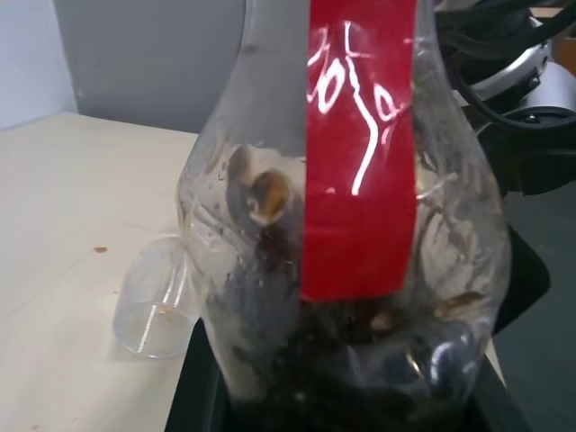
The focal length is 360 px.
### Quick check: how far is the spot at (310, 28) from the spot at (157, 370) (cm)?
approximately 25.4cm

### Please tell me the depth of the spot at (113, 259) as seen from the camera. (in cm)
approximately 34.8cm

### Which is more close to camera, the spot at (533, 88) or the spot at (340, 306)?
the spot at (340, 306)

